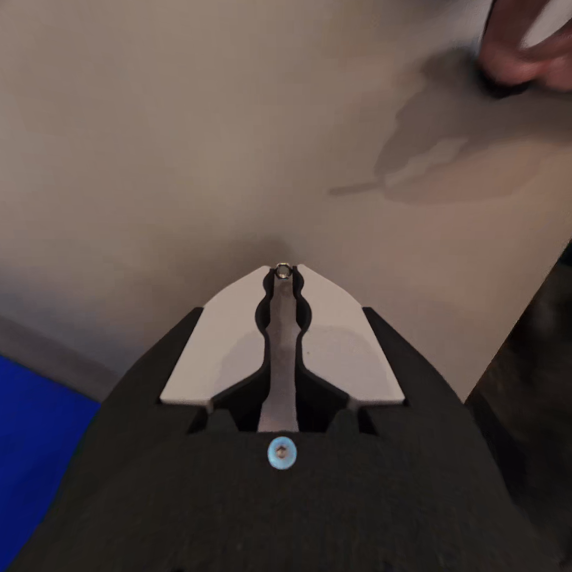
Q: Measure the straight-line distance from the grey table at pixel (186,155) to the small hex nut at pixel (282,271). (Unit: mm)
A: 105 millimeters
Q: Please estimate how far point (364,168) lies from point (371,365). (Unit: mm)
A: Best guess: 156 millimeters.
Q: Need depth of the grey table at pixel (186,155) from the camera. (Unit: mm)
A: That's 163 millimeters.
